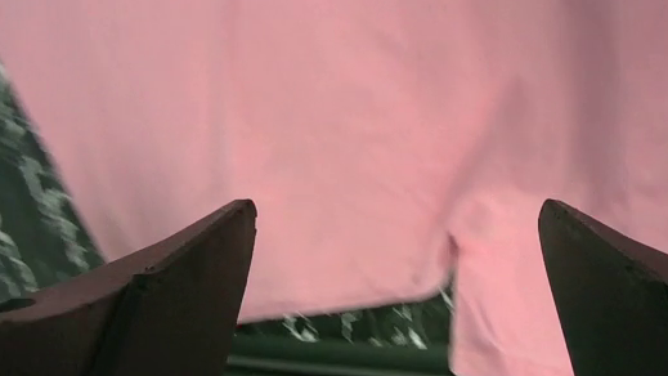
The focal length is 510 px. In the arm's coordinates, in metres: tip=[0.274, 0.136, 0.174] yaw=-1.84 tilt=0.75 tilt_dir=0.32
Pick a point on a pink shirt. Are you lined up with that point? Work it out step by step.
Pink shirt: pixel (403, 39)
Where the gripper would land if lowered vertically: (523, 118)
Gap right in the image ≈ -0.072 m
Gap up in the image ≈ 0.041 m
Image right, in the arm's axes = (cos(yaw), sin(yaw)) = (cos(-1.84), sin(-1.84)) = (-0.266, -0.964)
Image up, in the arm's axes = (-sin(yaw), cos(yaw)) = (0.964, -0.266)
Move = gap right × image right + gap up × image up = -0.072 × (-0.266, -0.964) + 0.041 × (0.964, -0.266) = (0.059, 0.059) m
New position = tip + move = (0.274, 0.136) + (0.059, 0.059) = (0.333, 0.195) m
Length of the move = √(0.059² + 0.059²) = 0.083 m
Lined up (within 0.02 m)? 0.083 ≥ 0.02, so no
